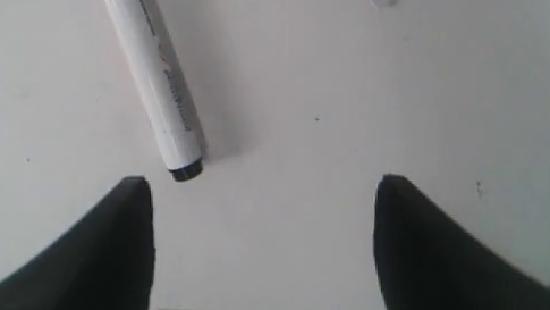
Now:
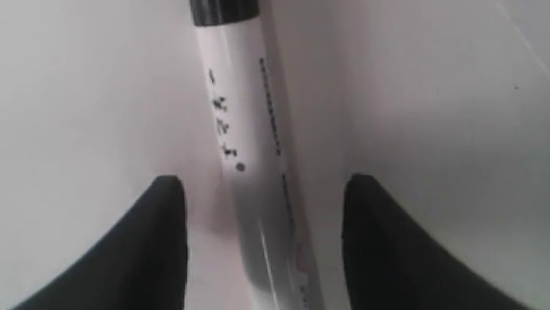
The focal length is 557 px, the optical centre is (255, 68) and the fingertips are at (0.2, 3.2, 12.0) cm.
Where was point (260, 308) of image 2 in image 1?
[141, 84]
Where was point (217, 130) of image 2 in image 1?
out of view
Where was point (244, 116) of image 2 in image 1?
out of view
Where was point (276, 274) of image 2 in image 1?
[146, 60]
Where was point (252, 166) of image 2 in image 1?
out of view
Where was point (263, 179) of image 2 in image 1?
[128, 1]
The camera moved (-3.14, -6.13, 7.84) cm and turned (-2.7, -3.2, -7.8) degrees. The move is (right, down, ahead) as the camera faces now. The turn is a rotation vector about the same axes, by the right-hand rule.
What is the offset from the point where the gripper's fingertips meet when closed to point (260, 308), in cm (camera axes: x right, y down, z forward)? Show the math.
In image 1: (141, 84)
Lens distortion: small
Without the rotation = (141, 84) rotated by (2.7, 3.2, 7.8) degrees = (174, 44)
Shift in y = 44 - 308 = -264 px
Pixels from centre = 44 - 68 = -24 px
Depth = (focal length * move down - pixels from centre * move ahead) / shift = (557 * (-6.13) - (-24) * 7.84) / (-264) = (-3414.41 - (-188.16)) / (-264) = -3226.25 / (-264) = 12.2 cm
Right of the camera = (x - centre x) * depth / focal length = (260 - 255) * 12.2 / 557 = 0.1 cm
Down from the camera = (y - centre y) * depth / focal length = (308 - 68) * 12.2 / 557 = 5.3 cm
From the fingertips = (right, down, depth) - fingertips = (0.1, 5.3, 12.2) - (0.2, 3.2, 12.0) = (-0.1, 2.1, 0.2) cm
Would closing now pinch that exact spot? no
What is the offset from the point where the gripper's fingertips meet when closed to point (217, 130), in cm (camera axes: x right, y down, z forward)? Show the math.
In image 1: out of view, so can't triangulate
Depth by eye ~ 11.7 cm
Right of the camera = (x - centre x) * depth / focal length = (217 - 255) * 11.7 / 557 = -0.8 cm
Down from the camera = (y - centre y) * depth / focal length = (130 - 68) * 11.7 / 557 = 1.3 cm
From the fingertips = (right, down, depth) - fingertips = (-0.8, 1.3, 11.7) - (0.2, 3.2, 12.0) = (-1.0, -1.9, -0.3) cm
Would closing now pinch that exact spot? no
